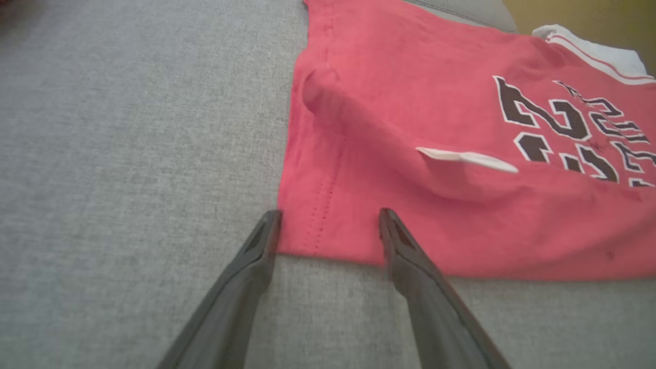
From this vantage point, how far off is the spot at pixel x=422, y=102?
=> 15.0 cm
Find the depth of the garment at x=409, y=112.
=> 14.2 cm
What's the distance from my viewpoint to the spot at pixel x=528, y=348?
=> 10.2 cm
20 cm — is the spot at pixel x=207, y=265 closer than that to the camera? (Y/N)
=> Y
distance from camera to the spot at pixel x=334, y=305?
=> 9.2 cm
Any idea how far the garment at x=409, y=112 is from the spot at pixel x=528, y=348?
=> 12.6 cm
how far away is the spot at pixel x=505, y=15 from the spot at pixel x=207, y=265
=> 70.7 cm
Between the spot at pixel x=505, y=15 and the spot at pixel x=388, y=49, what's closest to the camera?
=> the spot at pixel x=388, y=49
